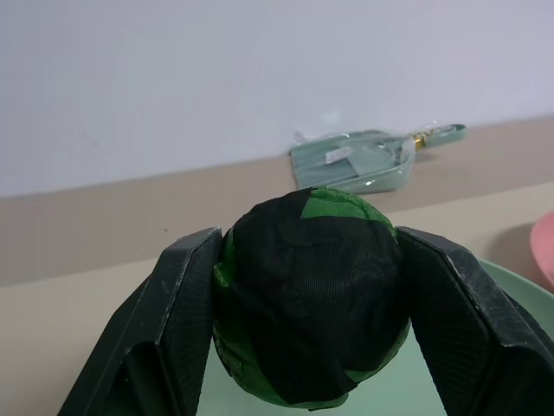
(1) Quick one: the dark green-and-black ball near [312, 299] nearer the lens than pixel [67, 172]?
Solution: Yes.
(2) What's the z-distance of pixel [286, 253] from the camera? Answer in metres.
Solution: 0.082 metres.
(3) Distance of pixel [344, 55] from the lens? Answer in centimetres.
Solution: 43.6 centimetres.
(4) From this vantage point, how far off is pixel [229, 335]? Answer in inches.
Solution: 3.4 inches.
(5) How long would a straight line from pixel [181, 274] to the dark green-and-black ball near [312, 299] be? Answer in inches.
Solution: 1.1 inches.
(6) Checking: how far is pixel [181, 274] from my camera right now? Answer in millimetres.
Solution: 71 millimetres.
